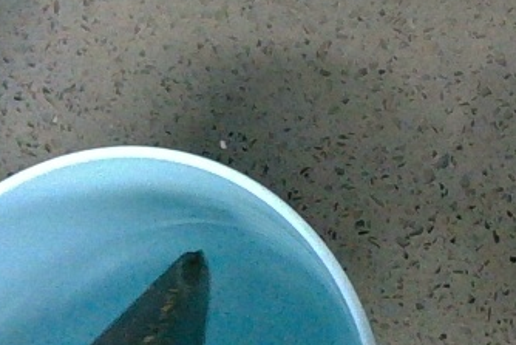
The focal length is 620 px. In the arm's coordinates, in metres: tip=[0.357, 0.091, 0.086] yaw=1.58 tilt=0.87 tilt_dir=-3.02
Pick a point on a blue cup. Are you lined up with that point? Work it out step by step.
Blue cup: pixel (16, 290)
Spot straight below the gripper: (382, 297)
Gap right in the picture: about -0.068 m
Gap up in the picture: about -0.004 m
Picture right, in the arm's axes = (cos(yaw), sin(yaw)) = (cos(1.58), sin(1.58)) = (-0.009, 1.000)
Picture up, in the arm's axes = (-sin(yaw), cos(yaw)) = (-1.000, -0.009)
Move = gap right * picture right + gap up * picture up = -0.068 * (-0.009, 1.000) + (-0.004) * (-1.000, -0.009) = (0.005, -0.068) m
Target = tip + move = (0.357, 0.091) + (0.005, -0.068) = (0.362, 0.023) m
Distance to move = sqrt(0.005^2 + (-0.068)^2) = 0.068 m
Lined up (within 0.02 m)? 0.068 >= 0.02, so no
